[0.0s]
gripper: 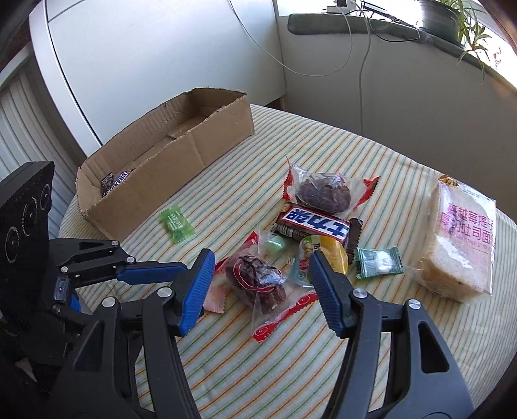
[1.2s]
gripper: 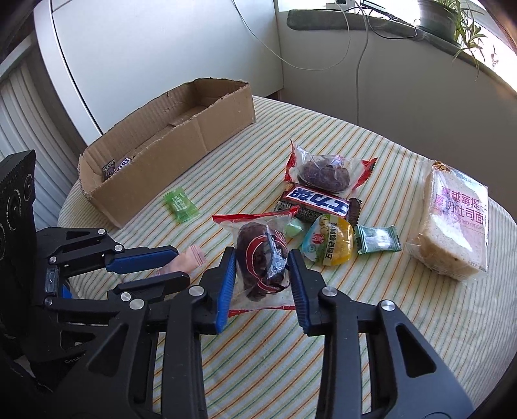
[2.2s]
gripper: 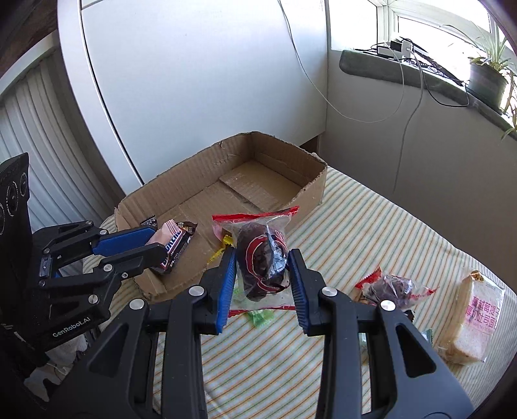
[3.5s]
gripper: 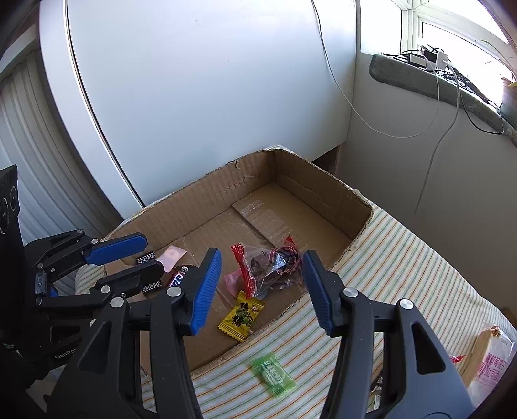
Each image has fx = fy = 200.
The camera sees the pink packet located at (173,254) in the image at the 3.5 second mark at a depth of 8.7 in.
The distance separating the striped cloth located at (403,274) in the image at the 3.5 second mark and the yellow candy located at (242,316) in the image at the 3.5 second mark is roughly 7.6 in.
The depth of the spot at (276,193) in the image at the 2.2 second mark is 11.8 in.
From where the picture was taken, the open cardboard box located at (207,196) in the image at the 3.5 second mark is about 9.8 in away.
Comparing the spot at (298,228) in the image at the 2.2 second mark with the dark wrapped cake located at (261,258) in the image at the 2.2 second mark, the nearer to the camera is the dark wrapped cake located at (261,258) in the image at the 2.2 second mark.
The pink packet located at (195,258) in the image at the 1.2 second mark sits 5.5 in from the camera.
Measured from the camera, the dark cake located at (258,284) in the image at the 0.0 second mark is 4.7 in away.
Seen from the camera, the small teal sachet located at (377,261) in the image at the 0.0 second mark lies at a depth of 5.4 in.
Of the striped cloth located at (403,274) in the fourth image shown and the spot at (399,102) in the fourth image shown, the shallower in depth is the striped cloth located at (403,274) in the fourth image shown.
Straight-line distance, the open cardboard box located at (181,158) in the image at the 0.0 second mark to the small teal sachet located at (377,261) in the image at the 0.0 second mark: 8.7 in.
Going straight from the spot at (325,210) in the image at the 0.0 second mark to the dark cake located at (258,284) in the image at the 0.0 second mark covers 3.2 in.
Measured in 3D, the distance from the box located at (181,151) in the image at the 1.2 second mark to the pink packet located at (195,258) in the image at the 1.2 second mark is 5.3 in.
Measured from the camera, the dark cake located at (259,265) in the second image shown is 4.0 in away.
